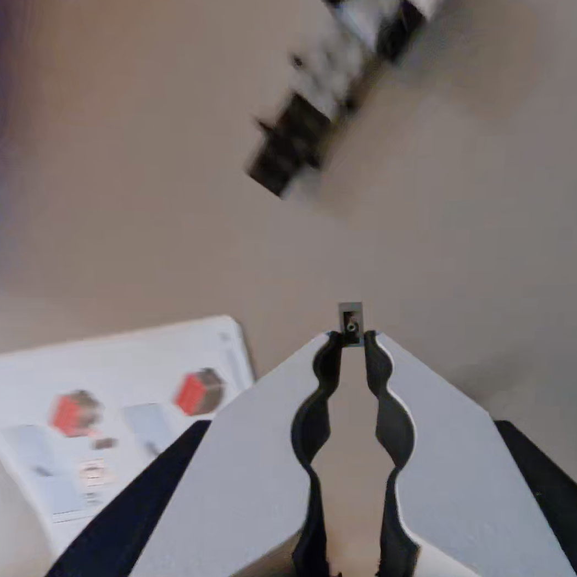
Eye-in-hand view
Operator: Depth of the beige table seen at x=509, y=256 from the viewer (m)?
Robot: 0.196 m
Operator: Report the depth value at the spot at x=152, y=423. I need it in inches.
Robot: 8.7 in
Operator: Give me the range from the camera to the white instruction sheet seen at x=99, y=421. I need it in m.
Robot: 0.221 m
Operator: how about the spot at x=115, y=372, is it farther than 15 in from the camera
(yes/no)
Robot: No
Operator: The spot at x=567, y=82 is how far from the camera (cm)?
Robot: 17.9 cm
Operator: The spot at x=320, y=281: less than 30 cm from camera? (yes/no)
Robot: Yes
